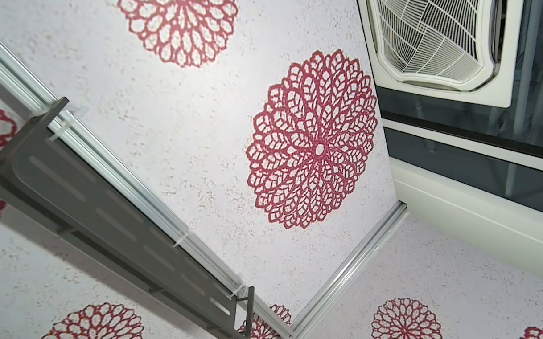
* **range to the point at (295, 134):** 62.4 cm.
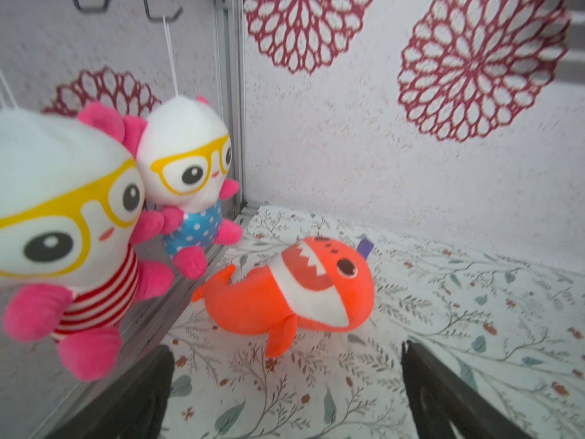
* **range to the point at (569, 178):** 37.9 cm.
